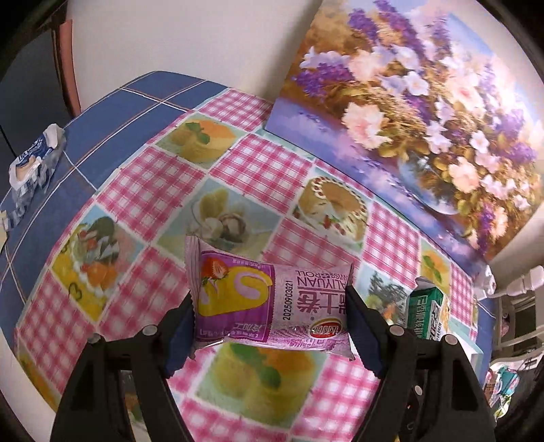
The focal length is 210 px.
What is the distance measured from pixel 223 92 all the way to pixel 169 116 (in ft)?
0.49

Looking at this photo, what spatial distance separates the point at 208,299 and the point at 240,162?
256mm

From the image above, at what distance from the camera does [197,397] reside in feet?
0.52

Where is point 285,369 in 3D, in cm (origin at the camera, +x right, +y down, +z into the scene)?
(1.5, 14.9, 19.4)

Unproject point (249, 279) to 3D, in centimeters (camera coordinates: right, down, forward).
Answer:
(-1.0, 2.2, 9.7)

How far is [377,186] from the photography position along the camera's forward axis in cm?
33.6

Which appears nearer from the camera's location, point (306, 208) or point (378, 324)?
point (378, 324)

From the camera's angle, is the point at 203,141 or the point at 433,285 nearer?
the point at 433,285

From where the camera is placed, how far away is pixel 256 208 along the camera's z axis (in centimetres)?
27.5

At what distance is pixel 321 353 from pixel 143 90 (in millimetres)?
639

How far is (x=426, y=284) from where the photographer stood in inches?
5.44

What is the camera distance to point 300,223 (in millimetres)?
281

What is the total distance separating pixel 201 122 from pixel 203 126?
0.01m

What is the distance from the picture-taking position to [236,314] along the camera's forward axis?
91 millimetres

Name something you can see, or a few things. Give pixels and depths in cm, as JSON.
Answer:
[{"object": "checked tablecloth", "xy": [258, 166], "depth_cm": 30.9}, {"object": "green packet", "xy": [430, 314], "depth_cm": 12.1}, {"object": "pink Swiss roll packet", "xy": [268, 302], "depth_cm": 9.4}]

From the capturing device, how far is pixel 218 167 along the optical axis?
292 mm

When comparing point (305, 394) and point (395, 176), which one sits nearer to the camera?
point (305, 394)

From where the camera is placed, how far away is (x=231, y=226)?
0.26 metres
